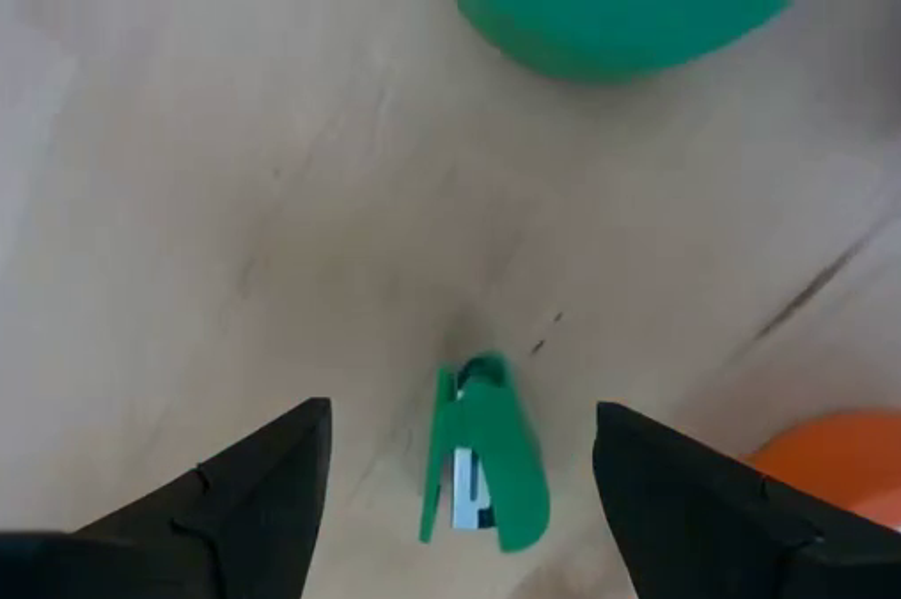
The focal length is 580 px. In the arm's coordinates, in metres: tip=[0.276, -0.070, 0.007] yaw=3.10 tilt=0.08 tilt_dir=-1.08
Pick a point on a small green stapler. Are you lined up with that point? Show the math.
Small green stapler: pixel (481, 479)
Spot straight below the gripper: (459, 421)
Error right in the image ≈ 0.006 m
Error up in the image ≈ -0.015 m
Image right, in the arm's axes = (cos(yaw), sin(yaw)) = (cos(3.10), sin(3.10)) = (-0.999, 0.042)
Image up, in the arm's axes = (-sin(yaw), cos(yaw)) = (-0.042, -0.999)
Move = error right · image right + error up · image up = 0.006 · (-0.999, 0.042) + (-0.015) · (-0.042, -0.999) = (-0.005, 0.015) m
Goal = tip + move = (0.276, -0.070) + (-0.005, 0.015) = (0.271, -0.055) m
Length of the move = √((-0.005)² + 0.015²) = 0.016 m
Lined up (within 0.02 m)? 0.016 < 0.02, so yes
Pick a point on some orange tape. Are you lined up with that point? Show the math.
Orange tape: pixel (880, 470)
Spot straight below the gripper: (459, 421)
Error right in the image ≈ 0.078 m
Error up in the image ≈ -0.008 m
Image right, in the arm's axes = (cos(yaw), sin(yaw)) = (cos(3.10), sin(3.10)) = (-0.999, 0.042)
Image up, in the arm's axes = (-sin(yaw), cos(yaw)) = (-0.042, -0.999)
Move = error right · image right + error up · image up = 0.078 · (-0.999, 0.042) + (-0.008) · (-0.042, -0.999) = (-0.078, 0.011) m
Goal = tip + move = (0.276, -0.070) + (-0.078, 0.011) = (0.198, -0.059) m
Length of the move = √((-0.078)² + 0.011²) = 0.079 m
Lined up (within 0.02 m)? 0.079 ≥ 0.02, so no
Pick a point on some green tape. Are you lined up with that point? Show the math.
Green tape: pixel (612, 27)
Spot straight below the gripper: (459, 421)
Error right in the image ≈ 0.020 m
Error up in the image ≈ 0.066 m
Image right, in the arm's axes = (cos(yaw), sin(yaw)) = (cos(3.10), sin(3.10)) = (-0.999, 0.042)
Image up, in the arm's axes = (-sin(yaw), cos(yaw)) = (-0.042, -0.999)
Move = error right · image right + error up · image up = 0.020 · (-0.999, 0.042) + 0.066 · (-0.042, -0.999) = (-0.023, -0.065) m
Goal = tip + move = (0.276, -0.070) + (-0.023, -0.065) = (0.253, -0.135) m
Length of the move = √((-0.023)² + (-0.065)²) = 0.069 m
Lined up (within 0.02 m)? 0.069 ≥ 0.02, so no
